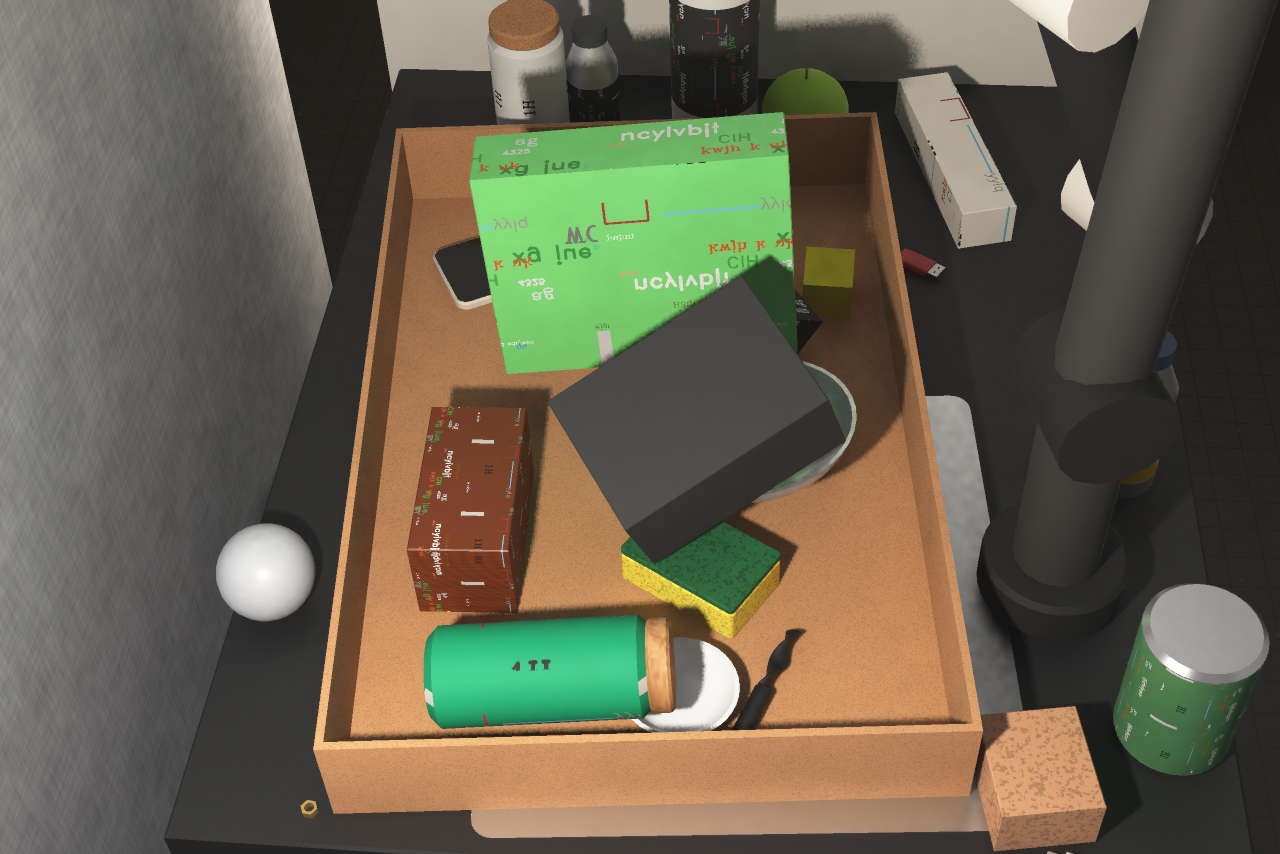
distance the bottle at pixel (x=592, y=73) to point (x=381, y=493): 0.43 m
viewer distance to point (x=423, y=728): 1.12 m
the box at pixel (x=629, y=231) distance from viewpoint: 1.18 m
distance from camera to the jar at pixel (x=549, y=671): 1.06 m
